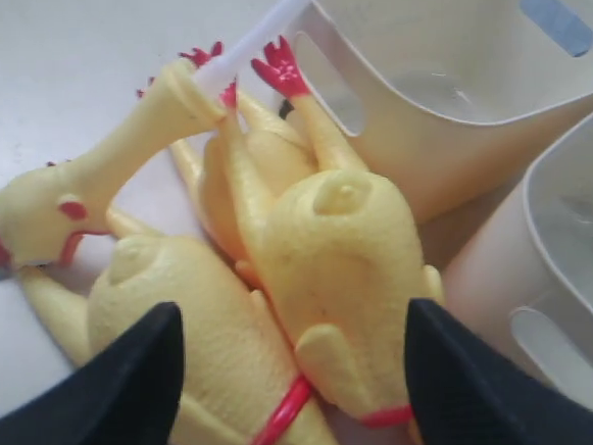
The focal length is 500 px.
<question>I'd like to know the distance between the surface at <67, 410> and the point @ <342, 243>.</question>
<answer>About 16.1 cm.</answer>
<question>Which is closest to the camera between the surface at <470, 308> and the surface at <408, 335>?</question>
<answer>The surface at <408, 335>.</answer>
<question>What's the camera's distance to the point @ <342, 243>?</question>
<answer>About 22.5 cm.</answer>
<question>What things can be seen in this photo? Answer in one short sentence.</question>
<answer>There are several toy chickens beside some open bins on a pale surface, with dark gripper tips at the bottom.</answer>
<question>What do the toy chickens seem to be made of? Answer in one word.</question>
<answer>Rubber</answer>
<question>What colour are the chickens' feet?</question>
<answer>Pinkish red</answer>
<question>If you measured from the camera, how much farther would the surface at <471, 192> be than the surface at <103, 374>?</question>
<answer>About 29.5 cm.</answer>
